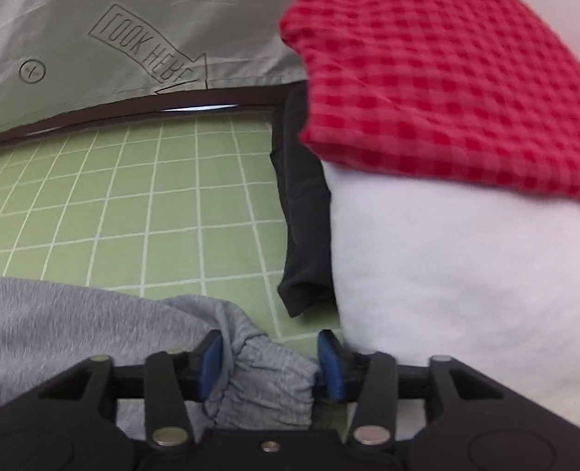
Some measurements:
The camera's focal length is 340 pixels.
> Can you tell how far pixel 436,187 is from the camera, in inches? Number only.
5.4
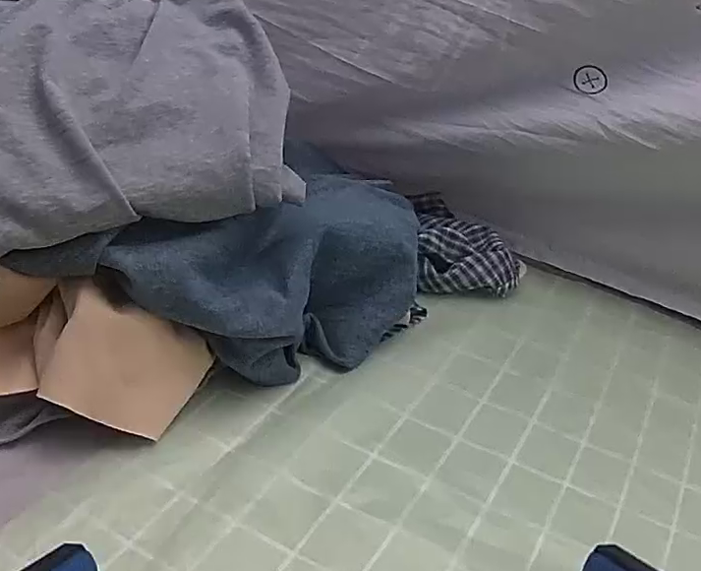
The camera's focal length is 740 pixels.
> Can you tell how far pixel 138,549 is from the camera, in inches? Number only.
13.9
